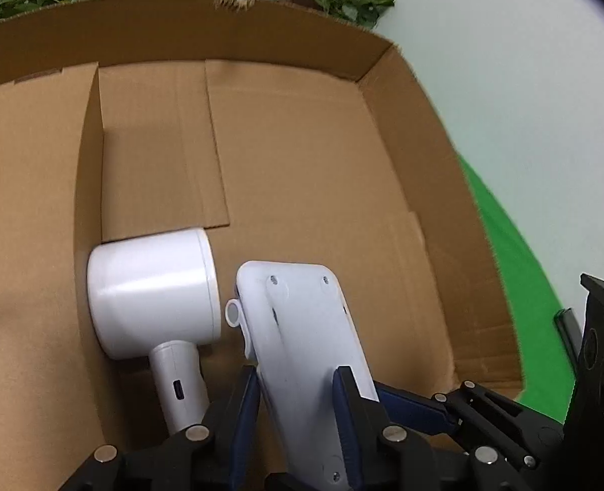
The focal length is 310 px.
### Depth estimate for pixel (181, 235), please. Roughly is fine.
13 centimeters

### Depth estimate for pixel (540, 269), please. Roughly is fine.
47 centimeters

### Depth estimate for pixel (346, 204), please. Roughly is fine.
25 centimeters

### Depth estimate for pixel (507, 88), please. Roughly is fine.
49 centimeters

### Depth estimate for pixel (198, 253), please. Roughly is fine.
13 centimeters

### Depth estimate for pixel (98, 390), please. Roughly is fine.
9 centimeters

